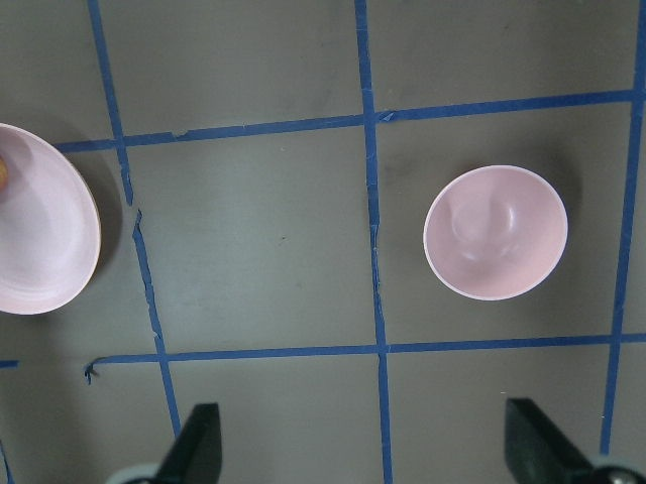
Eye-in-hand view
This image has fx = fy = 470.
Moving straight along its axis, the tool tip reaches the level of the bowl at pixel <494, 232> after 29 cm.
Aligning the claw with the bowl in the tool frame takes 15 cm to the right and 4 cm up.
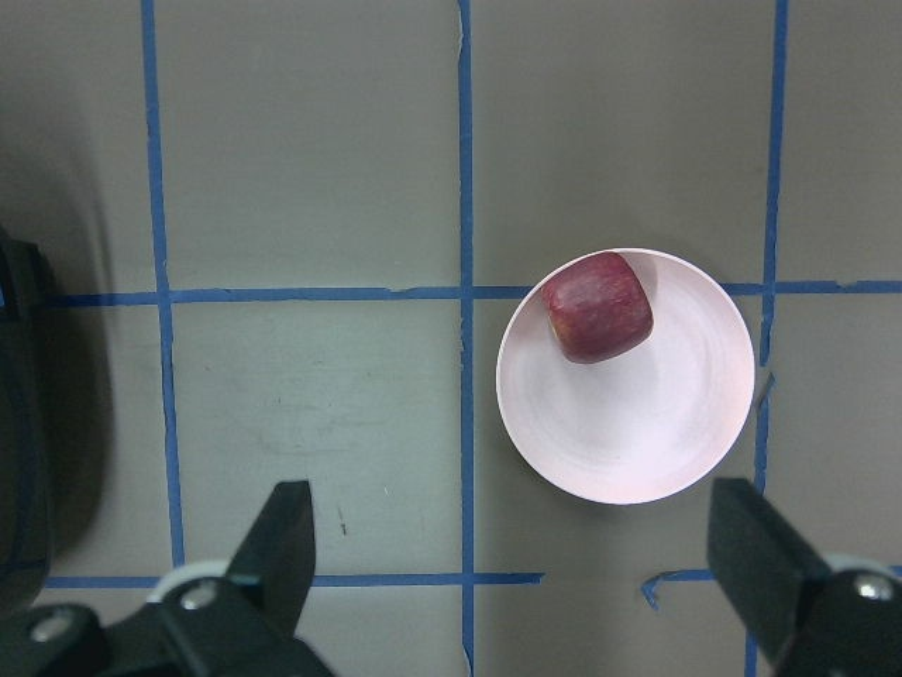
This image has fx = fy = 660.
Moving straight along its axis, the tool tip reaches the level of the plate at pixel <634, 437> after 36 cm.
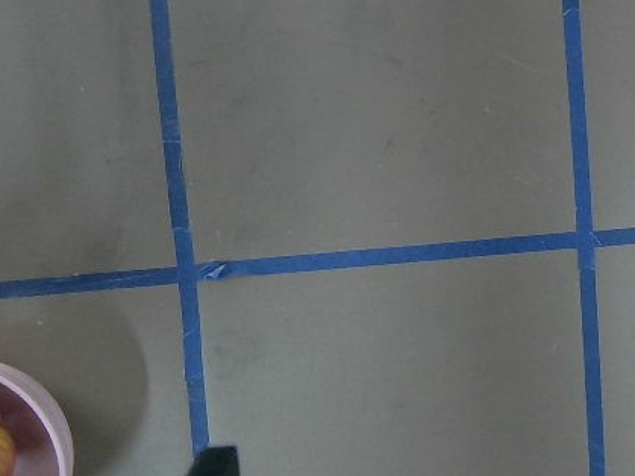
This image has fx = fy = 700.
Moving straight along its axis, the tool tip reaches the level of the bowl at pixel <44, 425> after 19 cm.
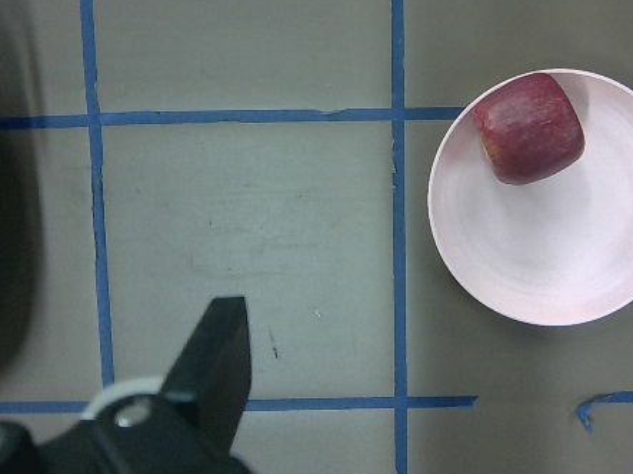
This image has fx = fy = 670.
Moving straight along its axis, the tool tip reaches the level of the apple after 30 cm.
